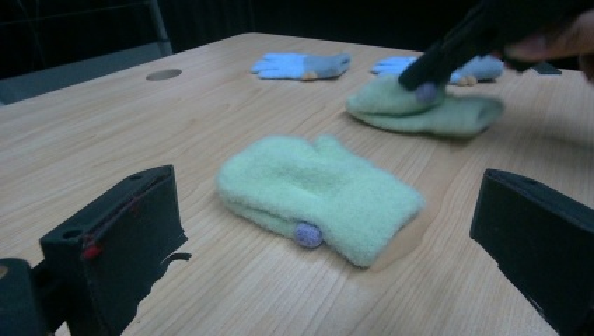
Operator: What's the z-distance of the spot at <573, 30> from the camera? Reply in plain English.
Robot: 0.167 m from the camera.
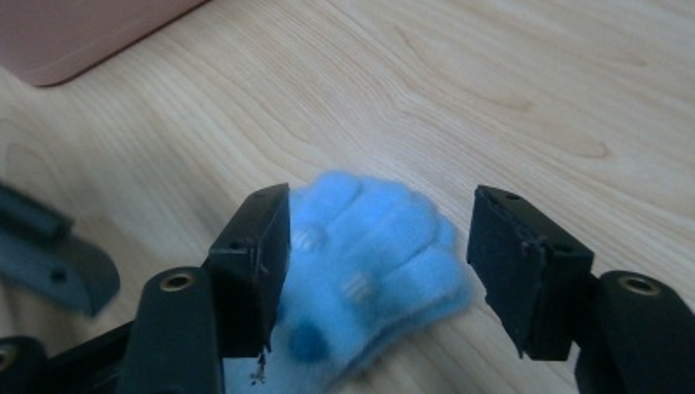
Operator: What's the z-distance of the spot at <79, 58> from the camera? Reply in plain English.
Robot: 0.245 m from the camera.
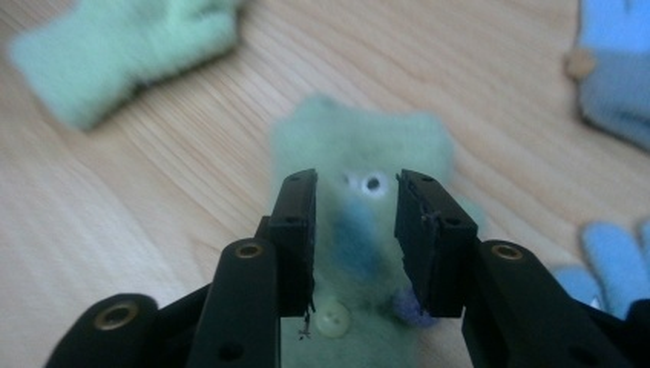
Operator: What's the z-distance of the spot at <589, 88> from the camera? Reply in plain English.
Robot: 0.151 m from the camera.
